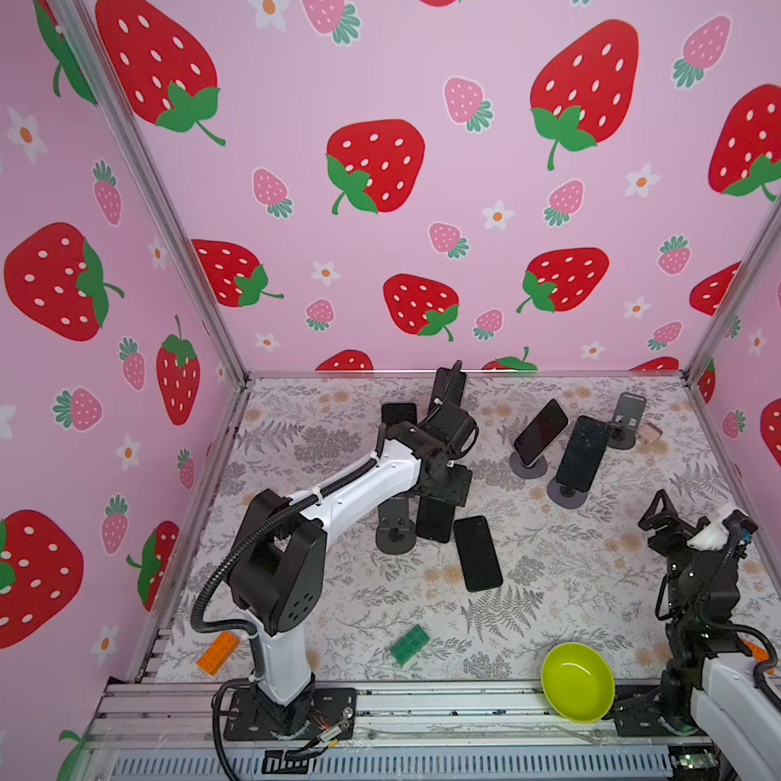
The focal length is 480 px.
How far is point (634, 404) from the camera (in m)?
1.042
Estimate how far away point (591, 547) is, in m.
0.936
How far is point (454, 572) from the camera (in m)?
0.906
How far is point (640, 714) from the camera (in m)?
0.746
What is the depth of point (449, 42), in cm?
73.8
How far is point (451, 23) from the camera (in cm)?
71.9
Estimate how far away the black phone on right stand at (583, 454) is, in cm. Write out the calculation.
Opposite edges: (571, 490), (595, 418)
Real size: about 15.2 cm
Size in pixels = sqrt((595 - 571)^2 + (490 - 418)^2) = 76 px
Depth = focal length * real size / size in pixels = 480 * 15.2 / 76 = 96.0 cm
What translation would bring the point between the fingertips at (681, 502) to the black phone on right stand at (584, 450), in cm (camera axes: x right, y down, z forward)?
-13.4, -8.3, 11.1
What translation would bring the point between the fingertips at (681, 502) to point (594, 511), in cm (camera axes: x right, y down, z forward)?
-9.9, 4.7, 16.0
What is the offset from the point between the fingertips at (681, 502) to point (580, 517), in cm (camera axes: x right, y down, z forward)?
-13.1, 5.7, 15.3
